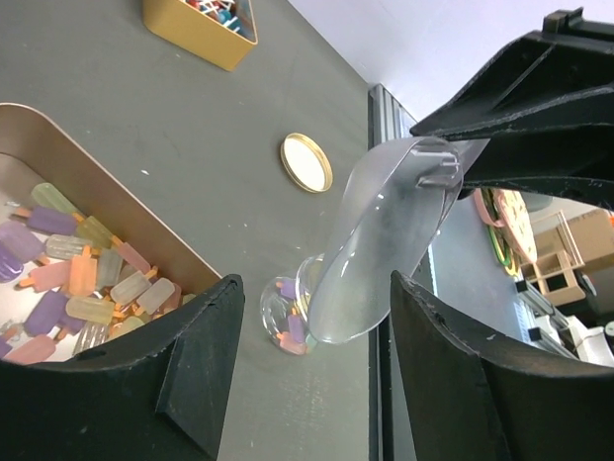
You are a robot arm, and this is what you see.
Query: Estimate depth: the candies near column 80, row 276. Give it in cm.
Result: 25.5 cm
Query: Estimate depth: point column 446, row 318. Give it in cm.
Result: 9.6 cm
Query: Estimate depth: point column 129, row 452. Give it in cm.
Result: 6.6 cm
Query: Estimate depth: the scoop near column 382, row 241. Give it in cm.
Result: 17.8 cm
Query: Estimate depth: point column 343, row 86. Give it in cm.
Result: 70.9 cm
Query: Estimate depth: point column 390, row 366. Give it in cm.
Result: 46.2 cm
